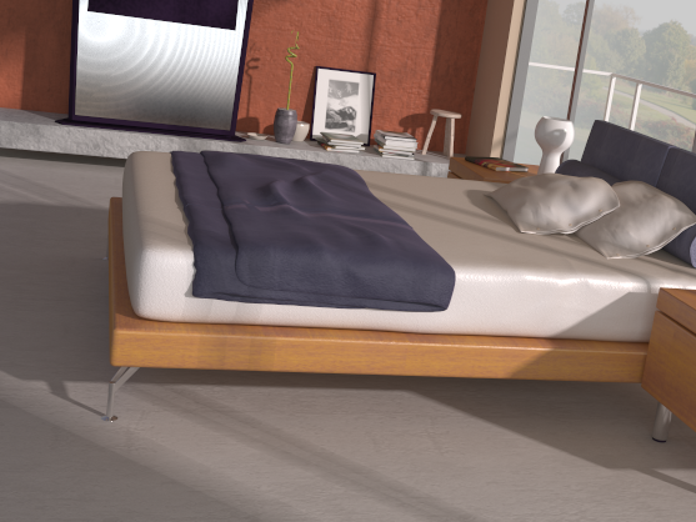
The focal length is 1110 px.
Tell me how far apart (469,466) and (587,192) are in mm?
1538

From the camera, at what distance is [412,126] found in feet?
28.0

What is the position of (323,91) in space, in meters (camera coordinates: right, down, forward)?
(-0.18, -1.26, 8.29)

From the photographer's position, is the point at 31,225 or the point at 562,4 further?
the point at 562,4

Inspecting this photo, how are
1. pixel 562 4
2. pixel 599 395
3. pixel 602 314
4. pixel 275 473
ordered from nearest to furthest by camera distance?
1. pixel 275 473
2. pixel 602 314
3. pixel 599 395
4. pixel 562 4

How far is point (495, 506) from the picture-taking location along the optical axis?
11.0ft

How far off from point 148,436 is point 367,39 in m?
5.25

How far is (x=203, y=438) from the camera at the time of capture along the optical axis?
362 cm

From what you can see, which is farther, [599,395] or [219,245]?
[599,395]

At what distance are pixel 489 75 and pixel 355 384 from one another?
4.54 meters

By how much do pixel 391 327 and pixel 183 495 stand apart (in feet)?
3.24

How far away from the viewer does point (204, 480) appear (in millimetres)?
3340

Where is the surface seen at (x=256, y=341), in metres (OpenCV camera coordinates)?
(-0.30, 0.26, 3.71)

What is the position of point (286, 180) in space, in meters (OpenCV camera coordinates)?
(-0.26, -0.35, 4.80)

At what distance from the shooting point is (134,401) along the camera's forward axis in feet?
12.6

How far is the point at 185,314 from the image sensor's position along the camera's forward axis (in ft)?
12.2

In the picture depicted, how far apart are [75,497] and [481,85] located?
5.89 metres

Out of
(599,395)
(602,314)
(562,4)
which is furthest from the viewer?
(562,4)

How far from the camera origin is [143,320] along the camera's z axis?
3.72 metres

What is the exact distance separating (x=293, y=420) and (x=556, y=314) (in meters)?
1.01

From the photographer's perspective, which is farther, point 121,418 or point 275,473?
point 121,418

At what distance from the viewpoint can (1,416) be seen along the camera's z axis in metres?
3.62

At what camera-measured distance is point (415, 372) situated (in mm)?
3864
